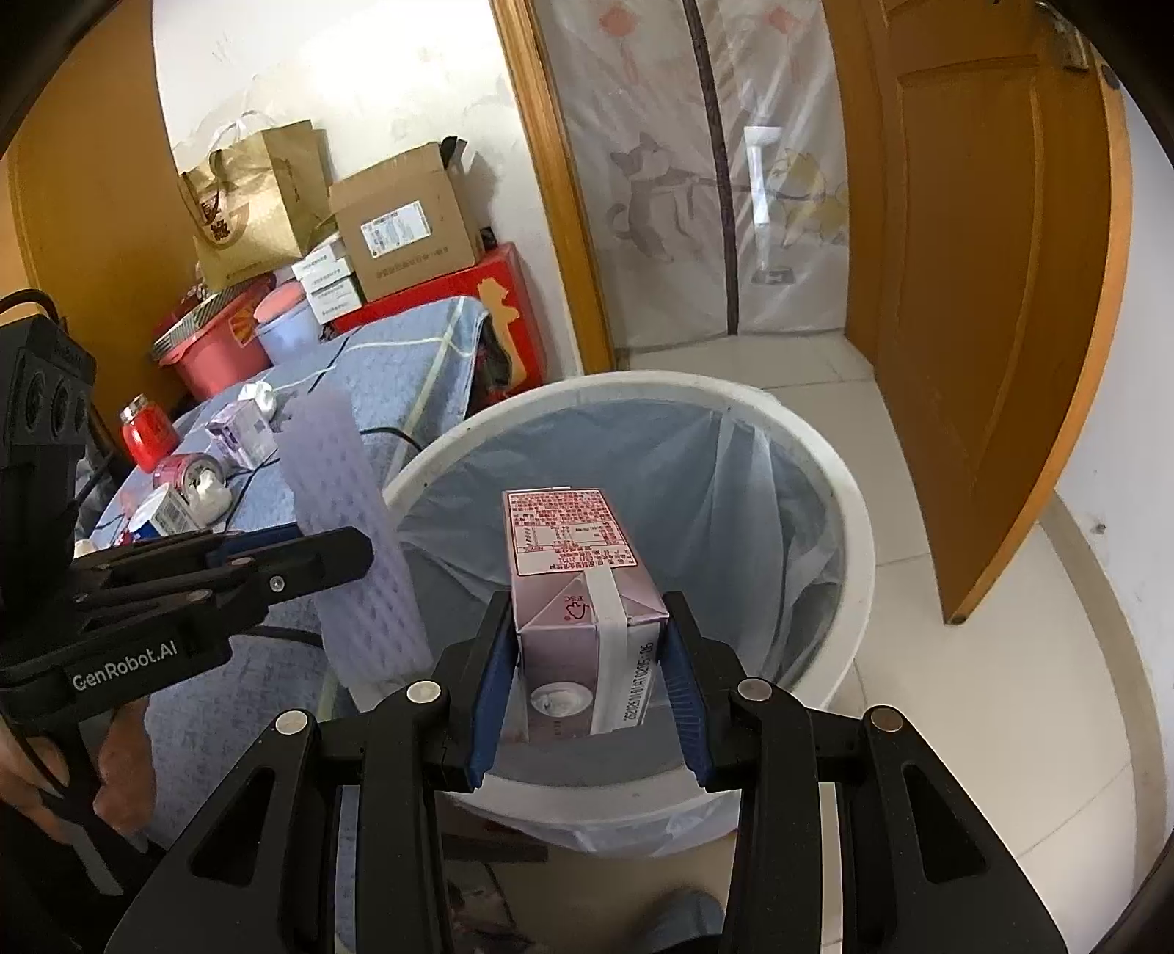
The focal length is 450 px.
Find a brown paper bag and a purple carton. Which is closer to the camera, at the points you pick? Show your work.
Brown paper bag: pixel (254, 200), depth: about 55.5 cm
Purple carton: pixel (588, 610), depth: about 10.5 cm
Compare the depths: 10.5 < 55.5
Closer to the camera: purple carton
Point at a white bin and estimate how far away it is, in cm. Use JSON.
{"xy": [739, 508], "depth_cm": 24.8}
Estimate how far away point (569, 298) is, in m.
0.96
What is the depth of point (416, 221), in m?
0.69
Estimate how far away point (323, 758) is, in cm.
6.0
